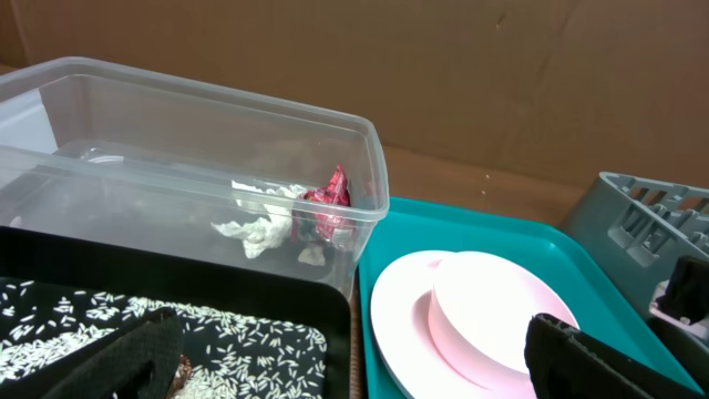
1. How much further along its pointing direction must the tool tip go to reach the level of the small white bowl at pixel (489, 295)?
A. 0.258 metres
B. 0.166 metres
B
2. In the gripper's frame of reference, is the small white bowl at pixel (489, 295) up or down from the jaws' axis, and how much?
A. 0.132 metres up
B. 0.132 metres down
B
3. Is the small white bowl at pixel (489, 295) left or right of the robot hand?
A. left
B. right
B
